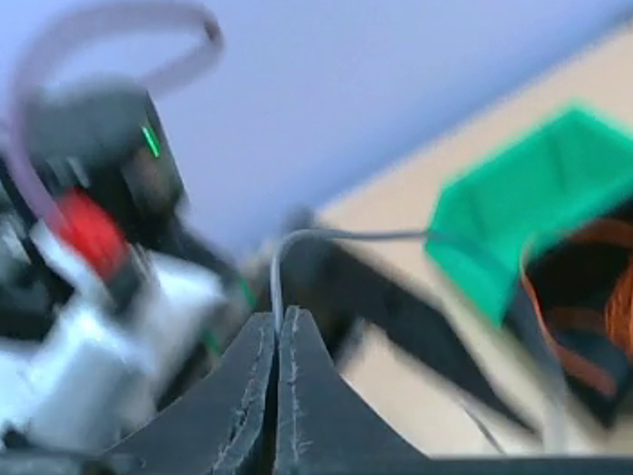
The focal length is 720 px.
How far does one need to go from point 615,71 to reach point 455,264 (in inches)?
13.95

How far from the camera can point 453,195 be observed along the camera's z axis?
59.5 cm

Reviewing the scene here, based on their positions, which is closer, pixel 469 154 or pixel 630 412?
pixel 630 412

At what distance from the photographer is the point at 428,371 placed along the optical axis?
0.905 ft

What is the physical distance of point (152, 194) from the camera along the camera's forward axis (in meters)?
0.284

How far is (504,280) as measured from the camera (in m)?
0.579

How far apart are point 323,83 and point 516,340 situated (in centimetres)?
35.2

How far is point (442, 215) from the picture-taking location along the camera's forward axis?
599 mm

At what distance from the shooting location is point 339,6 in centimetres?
72.6

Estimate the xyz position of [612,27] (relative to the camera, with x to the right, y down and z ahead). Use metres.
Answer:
(0.351, -0.248, 0.844)

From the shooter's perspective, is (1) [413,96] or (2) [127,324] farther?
(1) [413,96]

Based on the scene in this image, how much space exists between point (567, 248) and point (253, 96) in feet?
1.218

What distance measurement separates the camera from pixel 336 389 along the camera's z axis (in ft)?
0.323

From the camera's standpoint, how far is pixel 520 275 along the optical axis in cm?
52.1

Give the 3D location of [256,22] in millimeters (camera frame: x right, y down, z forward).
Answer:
(-59, -213, 705)

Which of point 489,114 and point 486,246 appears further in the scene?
point 489,114

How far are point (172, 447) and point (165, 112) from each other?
670 mm
